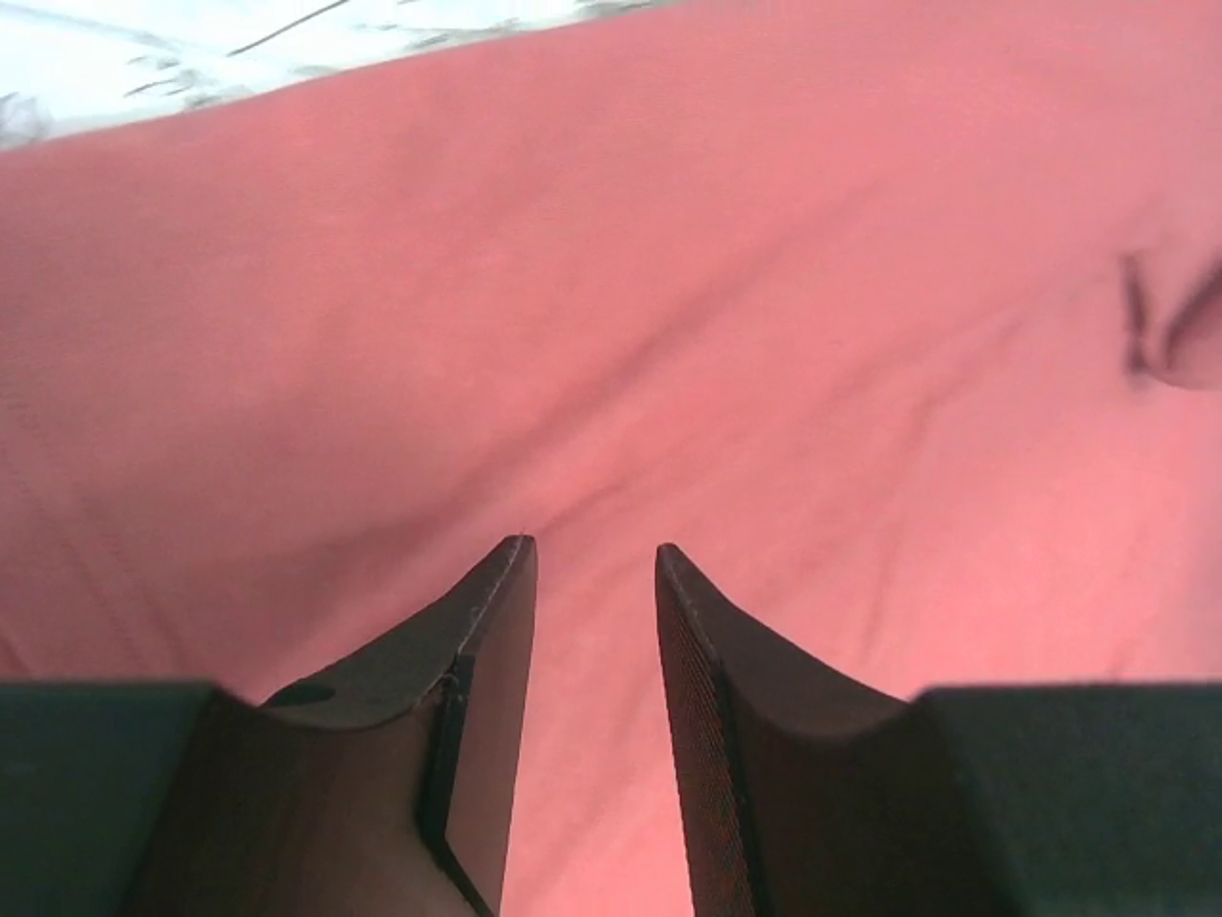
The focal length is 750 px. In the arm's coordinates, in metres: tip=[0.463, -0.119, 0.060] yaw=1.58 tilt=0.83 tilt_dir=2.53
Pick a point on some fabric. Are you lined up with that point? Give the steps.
Fabric: pixel (749, 285)
Spot straight below the gripper: (499, 505)
Offset right in the picture ~ 0.075 m
Offset up in the picture ~ 0.052 m
Picture right, in the arm's axes = (cos(yaw), sin(yaw)) = (cos(1.58), sin(1.58)) = (-0.009, 1.000)
Picture up, in the arm's axes = (-sin(yaw), cos(yaw)) = (-1.000, -0.009)
Move = offset right * picture right + offset up * picture up = 0.075 * (-0.009, 1.000) + 0.052 * (-1.000, -0.009) = (-0.053, 0.075) m
Target = tip + move = (0.463, -0.119) + (-0.053, 0.075) = (0.410, -0.044) m
Length of the move = sqrt((-0.053)**2 + 0.075**2) = 0.092 m
Lined up (within 0.02 m)? 0.092 >= 0.02, so no
